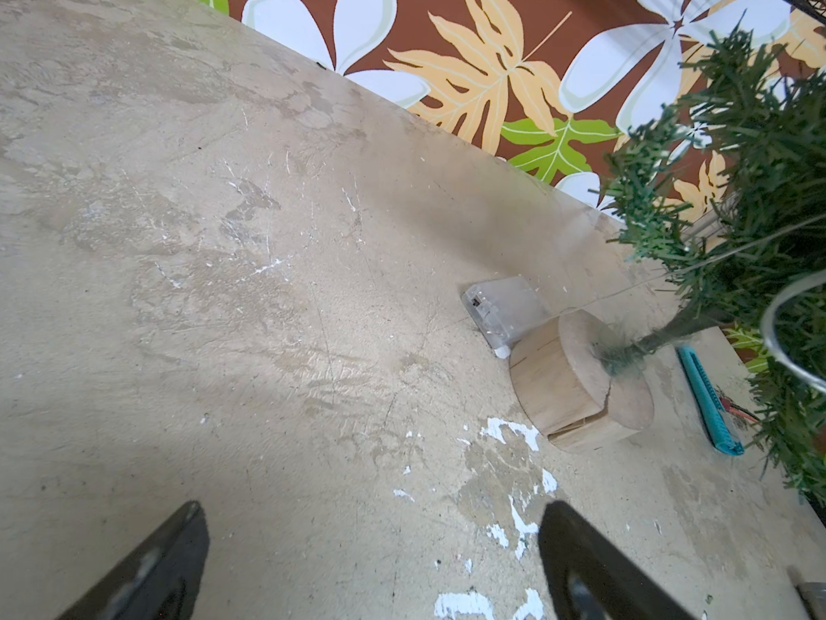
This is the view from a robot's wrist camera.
Query: Sideways adjustment for the trunk at pixel (693, 318)?
Result: Around 19.2cm right.
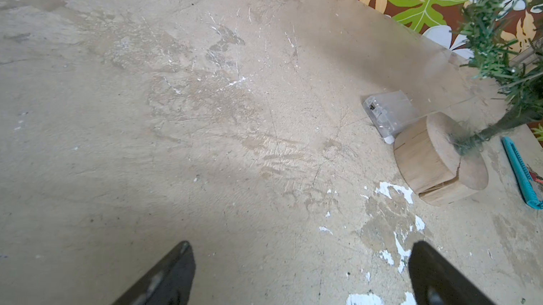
Query: Sideways adjustment for the trunk at pixel (517, 116)?
Result: Around 18.2cm right.
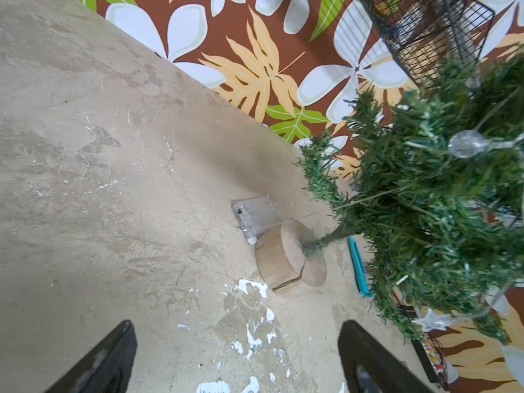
Query: Sideways adjustment for the tree at pixel (436, 207)?
Result: Around 14.3cm right.
